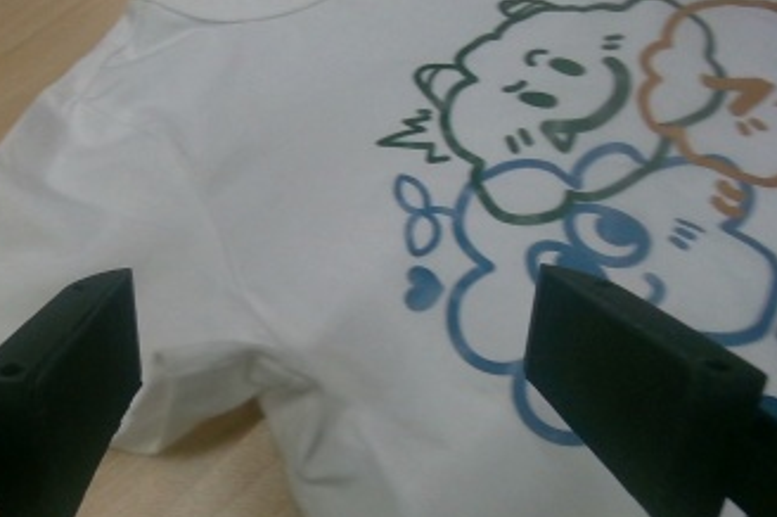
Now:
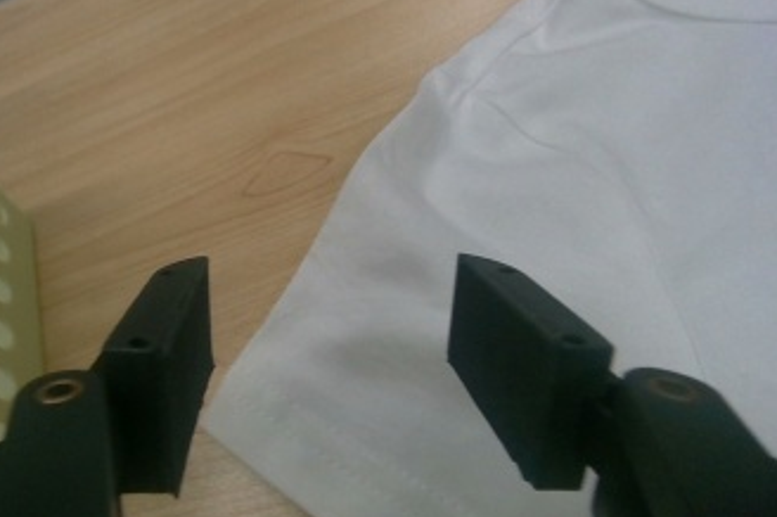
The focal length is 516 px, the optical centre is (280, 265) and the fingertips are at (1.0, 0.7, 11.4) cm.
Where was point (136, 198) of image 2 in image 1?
out of view
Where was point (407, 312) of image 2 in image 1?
[45, 267]
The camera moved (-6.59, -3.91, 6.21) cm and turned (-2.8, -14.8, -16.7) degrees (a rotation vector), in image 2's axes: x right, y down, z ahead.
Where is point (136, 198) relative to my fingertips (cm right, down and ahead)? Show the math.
In image 1: out of view, so can't triangulate
Depth by eye ≈ 18.2 cm
Right of the camera = (x - centre x) × depth / focal length = (136 - 280) × 18.2 / 516 = -5.1 cm
Down from the camera = (y - centre y) × depth / focal length = (198 - 265) × 18.2 / 516 = -2.4 cm
Offset = (right, down, depth) - fingertips = (-5.1, -2.4, 18.2) - (1.0, 0.7, 11.4) = (-6.1, -3.1, 6.8) cm
Between the fingers? no
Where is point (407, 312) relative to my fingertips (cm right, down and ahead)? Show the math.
In image 1: (45, 267)
Lens distortion: small
Without the rotation = (45, 267) rotated by (2.8, 14.8, 16.7) degrees = (202, 198)
Disparity in x = 202 - 407 = -205 px
Pixels from centre = 202 - 280 = -78 px
Depth = (focal length × move right - pixels from centre × move ahead) / disparity = (516 × (-6.59) - (-78) × 6.21) / (-205) = (-3400.44 - (-484.38)) / (-205) = -2916.06 / (-205) = 14.2 cm
Right of the camera = (x - centre x) × depth / focal length = (407 - 280) × 14.2 / 516 = 3.5 cm
Down from the camera = (y - centre y) × depth / focal length = (312 - 265) × 14.2 / 516 = 1.3 cm
Offset = (right, down, depth) - fingertips = (3.5, 1.3, 14.2) - (1.0, 0.7, 11.4) = (2.5, 0.6, 2.8) cm
Between the fingers? no
